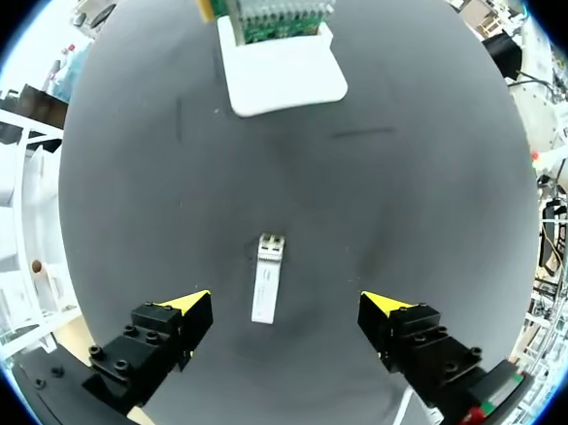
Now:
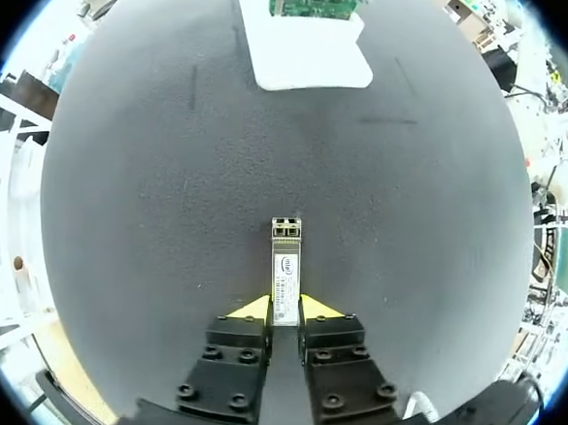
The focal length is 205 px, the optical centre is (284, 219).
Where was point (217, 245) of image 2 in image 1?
[211, 256]
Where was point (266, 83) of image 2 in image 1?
[241, 111]
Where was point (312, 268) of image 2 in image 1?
[292, 274]
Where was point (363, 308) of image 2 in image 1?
[342, 308]
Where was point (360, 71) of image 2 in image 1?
[334, 83]
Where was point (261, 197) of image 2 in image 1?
[245, 215]
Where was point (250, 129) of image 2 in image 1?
[232, 154]
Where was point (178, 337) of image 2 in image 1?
hidden
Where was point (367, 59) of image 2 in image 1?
[342, 69]
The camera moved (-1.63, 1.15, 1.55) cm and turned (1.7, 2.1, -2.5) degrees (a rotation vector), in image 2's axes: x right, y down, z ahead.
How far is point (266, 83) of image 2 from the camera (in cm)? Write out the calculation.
In image 1: (241, 111)
Lens distortion: too large to triangulate
Estimated depth ≈ 10.3 cm
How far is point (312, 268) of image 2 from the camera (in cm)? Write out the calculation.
In image 1: (292, 274)
Lens distortion: small
With the camera's turn undone = (292, 274) rotated by (-1.7, -2.1, 2.5) degrees = (282, 281)
Parallax in x = 282 − 312 = -30 px
Pixels from centre = 282 − 284 = -2 px
Depth = (focal length × move right − pixels from centre × move ahead) / parallax = (205 × (-1.63) − (-2) × 1.55) / (-30) = (-334.15 − (-3.1)) / (-30) = -331.05 / (-30) = 11.0 cm
